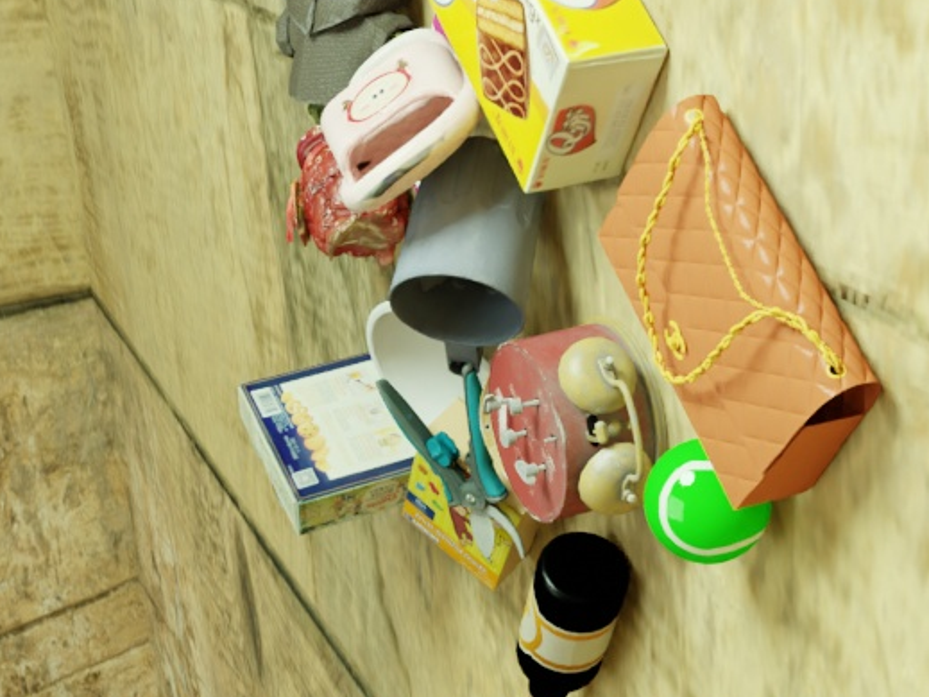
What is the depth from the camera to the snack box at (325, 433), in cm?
130.8
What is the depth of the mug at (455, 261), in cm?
102.6
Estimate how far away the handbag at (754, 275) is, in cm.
79.8
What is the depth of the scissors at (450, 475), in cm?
106.5
